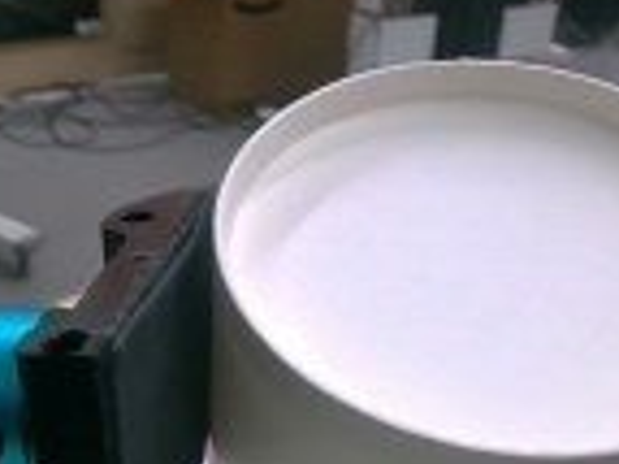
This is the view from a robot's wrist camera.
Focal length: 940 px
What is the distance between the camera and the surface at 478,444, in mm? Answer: That's 62 millimetres.
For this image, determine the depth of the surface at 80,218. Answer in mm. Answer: I'd estimate 2059 millimetres.
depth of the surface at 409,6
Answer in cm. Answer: It's roughly 248.2 centimetres from the lens.
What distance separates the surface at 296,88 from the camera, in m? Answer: The surface at 296,88 sits about 2.802 metres away.
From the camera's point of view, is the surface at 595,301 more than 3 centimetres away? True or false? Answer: True
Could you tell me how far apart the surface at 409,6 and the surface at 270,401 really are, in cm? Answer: Around 250.0 centimetres, point to point.
